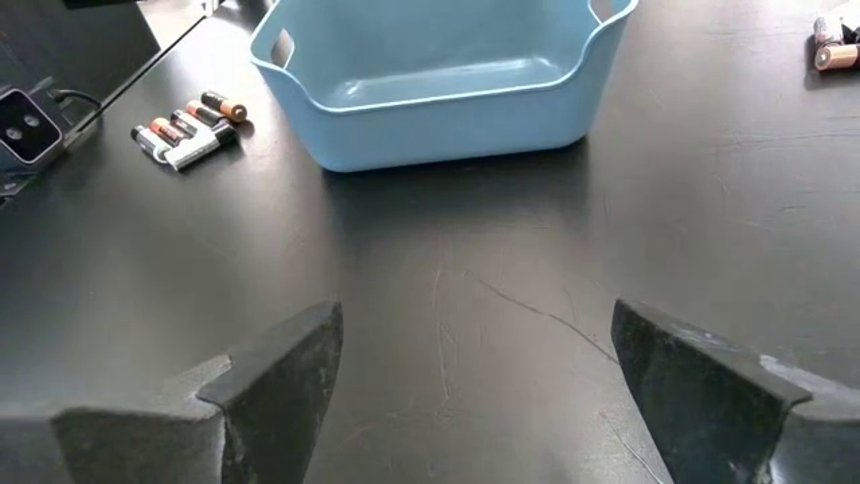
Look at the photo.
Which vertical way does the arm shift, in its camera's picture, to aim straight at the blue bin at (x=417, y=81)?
up
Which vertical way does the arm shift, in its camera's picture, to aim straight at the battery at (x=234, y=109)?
up
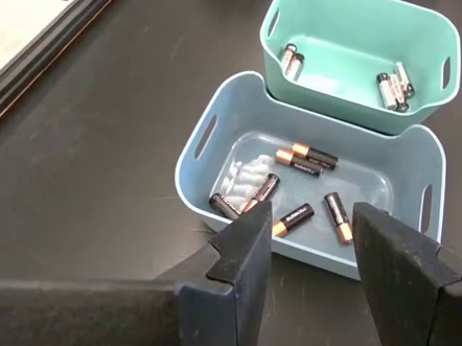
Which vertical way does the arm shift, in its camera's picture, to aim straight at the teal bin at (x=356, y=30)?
up
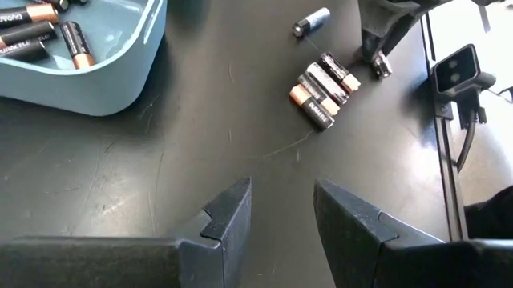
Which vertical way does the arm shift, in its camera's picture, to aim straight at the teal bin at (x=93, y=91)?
up
